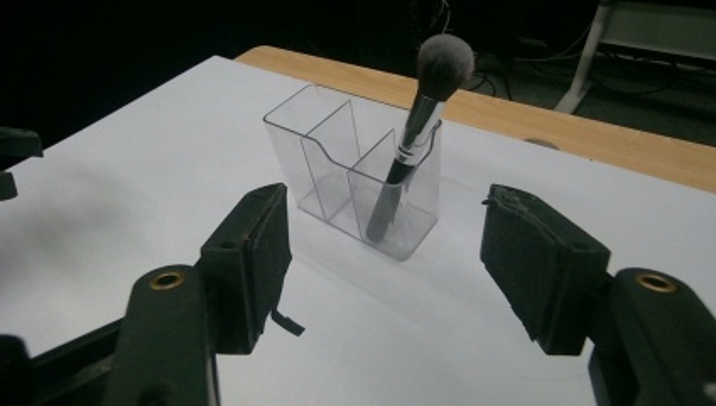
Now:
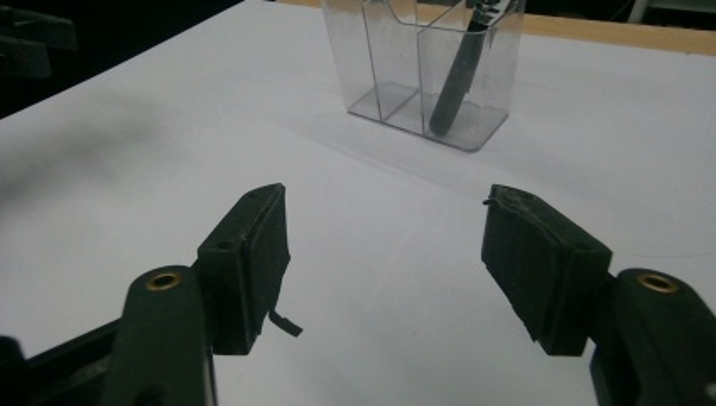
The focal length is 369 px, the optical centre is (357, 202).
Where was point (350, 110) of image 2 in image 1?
[299, 205]
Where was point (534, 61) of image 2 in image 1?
[466, 157]
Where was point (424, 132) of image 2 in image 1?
[362, 238]
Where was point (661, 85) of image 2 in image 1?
[566, 194]
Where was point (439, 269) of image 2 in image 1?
[363, 387]
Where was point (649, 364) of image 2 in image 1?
on the gripper
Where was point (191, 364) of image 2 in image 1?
on the gripper
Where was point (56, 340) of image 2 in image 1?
out of view
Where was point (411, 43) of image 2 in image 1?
[343, 178]
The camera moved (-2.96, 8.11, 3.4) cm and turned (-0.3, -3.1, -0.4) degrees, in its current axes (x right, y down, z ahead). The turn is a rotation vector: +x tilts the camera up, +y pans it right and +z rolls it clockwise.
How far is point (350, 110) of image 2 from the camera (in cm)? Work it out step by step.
Same point in image 1: (299, 205)
Lens distortion: small
With the camera's turn undone = (299, 205) rotated by (0.3, 3.1, 0.4) degrees = (319, 203)
Disparity in y = 203 - 110 = 93 px
Pixels from centre = 203 - 202 = 1 px
Depth = (focal length * move down - pixels from centre * move ahead) / disparity = (369 * 8.11 - 1 * 3.4) / 93 = (2992.59 - 3.4) / 93 = 2989.19 / 93 = 32.1 cm
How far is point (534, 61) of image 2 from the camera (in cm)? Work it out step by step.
Same point in image 1: (466, 157)
Lens distortion: small
With the camera's turn undone = (466, 157) rotated by (0.3, 3.1, 0.4) degrees = (488, 155)
Disparity in y = 155 - 61 = 94 px
Pixels from centre = 155 - 202 = -47 px
Depth = (focal length * move down - pixels from centre * move ahead) / disparity = (369 * 8.11 - (-47) * 3.4) / 94 = (2992.59 - (-159.8)) / 94 = 3152.39 / 94 = 33.5 cm
